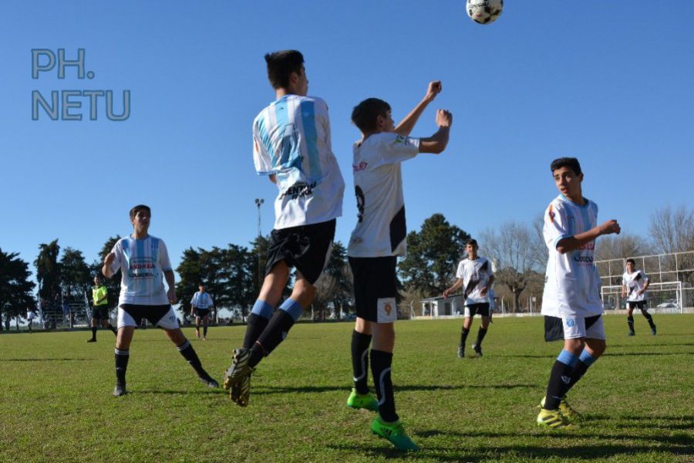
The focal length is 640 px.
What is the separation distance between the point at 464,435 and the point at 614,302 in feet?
211

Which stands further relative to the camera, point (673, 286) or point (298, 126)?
point (673, 286)

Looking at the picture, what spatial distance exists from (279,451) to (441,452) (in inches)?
42.9

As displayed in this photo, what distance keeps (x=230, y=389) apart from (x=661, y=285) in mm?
60759

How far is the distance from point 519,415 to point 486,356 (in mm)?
6876

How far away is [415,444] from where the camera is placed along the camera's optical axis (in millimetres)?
4398

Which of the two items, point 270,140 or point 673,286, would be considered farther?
point 673,286

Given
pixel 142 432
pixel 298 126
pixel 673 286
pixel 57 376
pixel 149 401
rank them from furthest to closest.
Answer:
pixel 673 286, pixel 57 376, pixel 149 401, pixel 142 432, pixel 298 126

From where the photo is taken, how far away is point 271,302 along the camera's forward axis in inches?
173

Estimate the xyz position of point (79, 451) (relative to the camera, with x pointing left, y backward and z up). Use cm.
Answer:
(187, -450, -154)

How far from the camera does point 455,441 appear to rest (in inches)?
181

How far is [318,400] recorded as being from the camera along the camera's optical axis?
22.5 ft

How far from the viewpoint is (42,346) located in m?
22.5

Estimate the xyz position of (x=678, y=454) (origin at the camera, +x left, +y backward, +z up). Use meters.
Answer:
(-2.08, -4.05, -1.40)

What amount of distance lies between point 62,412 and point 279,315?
3.33m

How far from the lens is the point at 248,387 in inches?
160

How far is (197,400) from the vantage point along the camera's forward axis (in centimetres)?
704

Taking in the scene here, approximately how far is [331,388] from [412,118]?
393 centimetres

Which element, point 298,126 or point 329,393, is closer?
point 298,126

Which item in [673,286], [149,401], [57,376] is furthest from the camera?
[673,286]

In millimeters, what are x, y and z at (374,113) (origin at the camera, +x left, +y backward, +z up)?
(-208, -4895, 895)

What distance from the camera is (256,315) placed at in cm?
438

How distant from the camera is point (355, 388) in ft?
17.1
